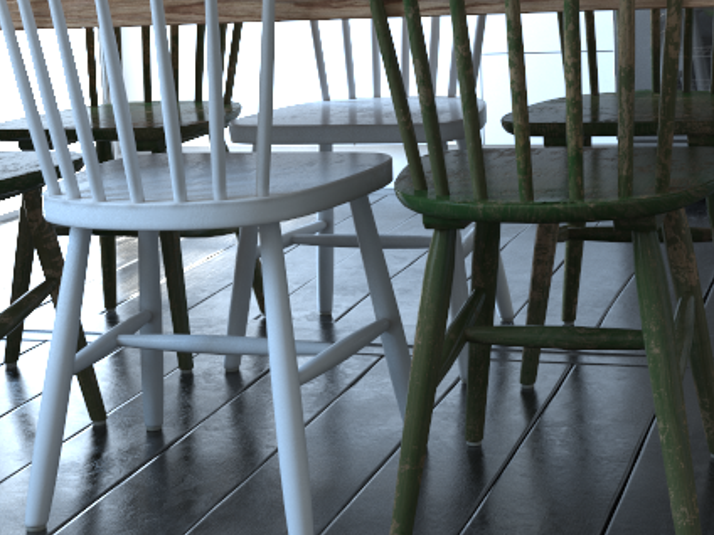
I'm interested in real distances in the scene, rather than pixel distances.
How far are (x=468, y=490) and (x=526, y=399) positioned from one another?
40cm

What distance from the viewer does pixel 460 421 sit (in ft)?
7.65

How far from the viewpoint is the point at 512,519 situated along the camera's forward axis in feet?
6.38

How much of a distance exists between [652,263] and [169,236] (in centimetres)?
114

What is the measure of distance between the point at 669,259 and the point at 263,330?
3.57 ft

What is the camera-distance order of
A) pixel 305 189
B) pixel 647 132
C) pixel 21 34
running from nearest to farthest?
1. pixel 305 189
2. pixel 647 132
3. pixel 21 34

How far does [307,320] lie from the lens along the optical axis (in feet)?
9.82

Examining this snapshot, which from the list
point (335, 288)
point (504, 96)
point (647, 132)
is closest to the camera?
point (647, 132)

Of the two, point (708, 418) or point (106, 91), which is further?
point (106, 91)

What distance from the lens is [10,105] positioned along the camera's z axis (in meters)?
14.4

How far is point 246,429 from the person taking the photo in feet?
7.71

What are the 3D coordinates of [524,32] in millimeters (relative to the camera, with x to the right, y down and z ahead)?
(478, -669, 4178)

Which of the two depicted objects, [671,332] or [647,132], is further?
[647,132]

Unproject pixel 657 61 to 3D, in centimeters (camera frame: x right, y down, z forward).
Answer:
(55, -38, 270)

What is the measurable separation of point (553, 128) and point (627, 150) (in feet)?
2.32

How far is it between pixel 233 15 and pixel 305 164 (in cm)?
34

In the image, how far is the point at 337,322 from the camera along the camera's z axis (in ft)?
9.74

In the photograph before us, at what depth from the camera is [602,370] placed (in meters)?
2.55

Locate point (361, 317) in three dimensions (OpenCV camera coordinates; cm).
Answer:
(1, 10, 299)

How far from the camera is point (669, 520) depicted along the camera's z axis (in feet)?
6.27

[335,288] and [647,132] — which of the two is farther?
[335,288]

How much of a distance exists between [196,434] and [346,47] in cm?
91

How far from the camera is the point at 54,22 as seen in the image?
1.77m
